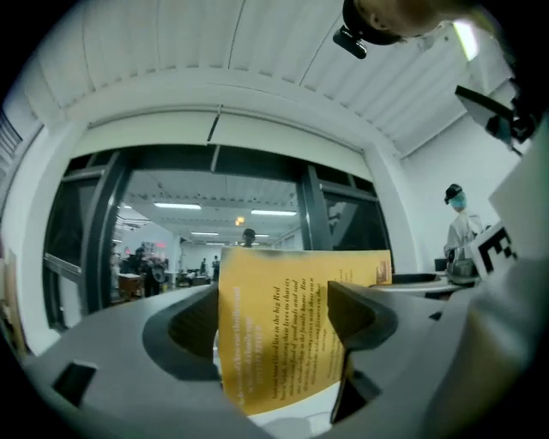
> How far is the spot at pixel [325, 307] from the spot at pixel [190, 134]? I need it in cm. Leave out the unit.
119.6
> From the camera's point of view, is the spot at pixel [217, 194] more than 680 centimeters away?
No
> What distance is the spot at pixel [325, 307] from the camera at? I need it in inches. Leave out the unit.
4.1
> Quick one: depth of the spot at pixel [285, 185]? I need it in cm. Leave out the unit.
254.2
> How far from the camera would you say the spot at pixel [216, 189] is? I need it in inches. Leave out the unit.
101.0
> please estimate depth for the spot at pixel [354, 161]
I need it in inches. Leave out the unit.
49.2
